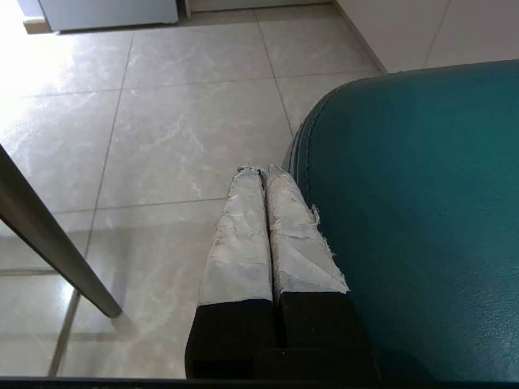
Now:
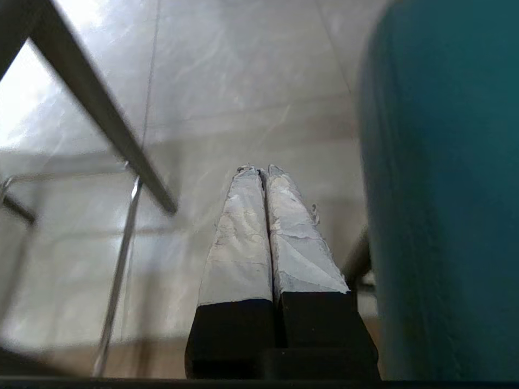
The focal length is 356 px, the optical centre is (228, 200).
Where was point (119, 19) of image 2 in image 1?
[81, 86]
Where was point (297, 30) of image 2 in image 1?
[260, 118]
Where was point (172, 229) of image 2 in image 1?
[114, 335]
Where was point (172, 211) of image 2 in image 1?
[115, 315]
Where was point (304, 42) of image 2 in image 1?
[266, 131]
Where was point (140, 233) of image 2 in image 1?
[76, 338]
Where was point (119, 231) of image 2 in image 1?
[52, 335]
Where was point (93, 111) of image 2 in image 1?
[29, 234]
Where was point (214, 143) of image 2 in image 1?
[168, 234]
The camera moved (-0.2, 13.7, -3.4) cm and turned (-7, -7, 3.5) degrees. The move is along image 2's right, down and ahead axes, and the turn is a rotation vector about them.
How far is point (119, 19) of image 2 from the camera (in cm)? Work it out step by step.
In image 1: (81, 86)
Lens distortion: small
Corrected for the turn = (81, 86) rotated by (7, 7, -3.5) degrees = (116, 50)
Shift in y = 50 - 19 = 31 px
Pixels from centre = 50 - 200 = -150 px
Depth = (focal length * move down - pixels from centre * move ahead) / shift = (356 * 13.7 - (-150) * (-3.4)) / 31 = (4877.2 - 510) / 31 = 4367.2 / 31 = 140.9 cm
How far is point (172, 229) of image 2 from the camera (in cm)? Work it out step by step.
In image 1: (114, 335)
Lens distortion: small
Corrected for the turn = (114, 335) rotated by (7, 7, -3.5) degrees = (170, 289)
Shift in y = 289 - 229 = 60 px
Pixels from centre = 289 - 200 = 89 px
Depth = (focal length * move down - pixels from centre * move ahead) / shift = (356 * 13.7 - 89 * (-3.4)) / 60 = (4877.2 - (-302.6)) / 60 = 5179.8 / 60 = 86.3 cm
